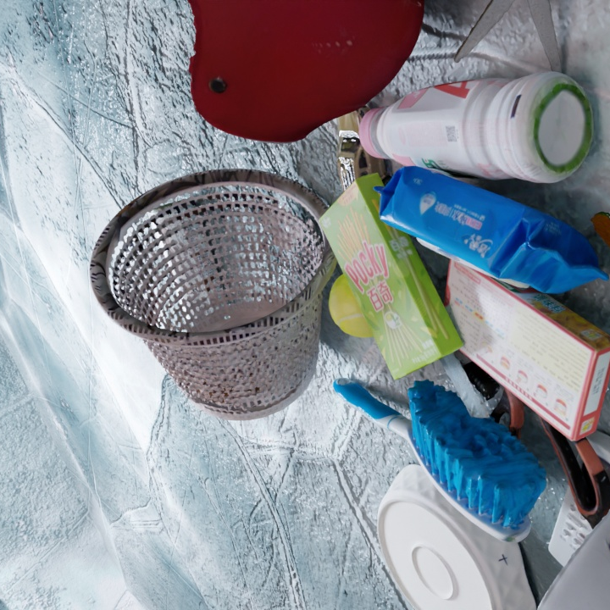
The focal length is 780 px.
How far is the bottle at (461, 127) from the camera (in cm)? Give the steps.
Edges: (359, 127), (592, 127)
Physical size ≈ 16.4 cm
Size in pixels = 592 - 359 = 233 px
Distance = focal length · physical size / size in pixels = 780 · 16.4 / 233 = 54.9 cm
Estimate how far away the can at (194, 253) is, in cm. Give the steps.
Edges: (194, 191), (193, 331)
Physical size ≈ 17.7 cm
Size in pixels = √((194 - 193)² + (331 - 191)²) = 140 px
Distance = focal length · physical size / size in pixels = 780 · 17.7 / 140 = 98.6 cm
